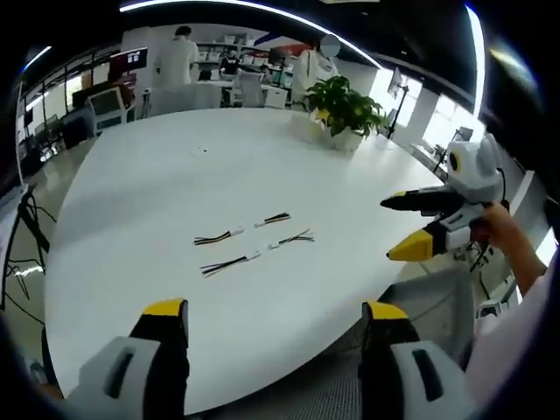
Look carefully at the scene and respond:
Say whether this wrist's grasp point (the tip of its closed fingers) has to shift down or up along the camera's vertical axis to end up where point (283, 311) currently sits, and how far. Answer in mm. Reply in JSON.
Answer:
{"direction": "down", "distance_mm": 88}

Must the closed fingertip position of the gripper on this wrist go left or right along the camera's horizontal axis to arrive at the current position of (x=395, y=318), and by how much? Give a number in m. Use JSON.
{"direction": "right", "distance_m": 0.067}

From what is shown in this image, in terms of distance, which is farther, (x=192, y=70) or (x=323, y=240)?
(x=192, y=70)

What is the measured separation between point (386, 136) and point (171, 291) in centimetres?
237.7

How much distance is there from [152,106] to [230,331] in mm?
1516

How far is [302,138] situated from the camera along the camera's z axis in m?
0.78

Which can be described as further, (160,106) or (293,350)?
(160,106)

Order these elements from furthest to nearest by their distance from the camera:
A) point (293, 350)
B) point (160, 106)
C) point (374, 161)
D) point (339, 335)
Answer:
point (160, 106) > point (374, 161) > point (339, 335) > point (293, 350)

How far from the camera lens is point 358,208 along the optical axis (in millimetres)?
472

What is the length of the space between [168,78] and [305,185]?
4.00 m

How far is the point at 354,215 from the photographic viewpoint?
448 millimetres

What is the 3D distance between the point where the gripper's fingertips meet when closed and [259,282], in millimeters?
159

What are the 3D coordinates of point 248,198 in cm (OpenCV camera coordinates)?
(-6.6, -4.3, 40.8)

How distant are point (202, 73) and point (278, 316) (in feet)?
17.59

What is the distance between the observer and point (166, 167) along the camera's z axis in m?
0.43

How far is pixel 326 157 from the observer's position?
26.62 inches

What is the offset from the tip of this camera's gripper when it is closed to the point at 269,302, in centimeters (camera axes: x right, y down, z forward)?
(-1.0, 7.5, 12.7)

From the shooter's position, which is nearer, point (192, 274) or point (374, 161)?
point (192, 274)

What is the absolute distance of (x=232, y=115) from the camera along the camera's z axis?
89.1 centimetres

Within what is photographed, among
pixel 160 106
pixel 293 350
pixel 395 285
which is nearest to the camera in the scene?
pixel 293 350

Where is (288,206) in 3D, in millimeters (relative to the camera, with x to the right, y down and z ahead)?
(23, -25, 417)

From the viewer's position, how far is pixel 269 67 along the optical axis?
11.772ft

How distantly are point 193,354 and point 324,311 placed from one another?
0.20 m

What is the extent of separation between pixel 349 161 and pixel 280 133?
1.093ft

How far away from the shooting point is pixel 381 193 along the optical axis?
0.58 m

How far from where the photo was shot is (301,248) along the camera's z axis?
33.9cm

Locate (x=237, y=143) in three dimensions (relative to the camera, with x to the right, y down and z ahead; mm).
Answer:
(-147, -267, 614)
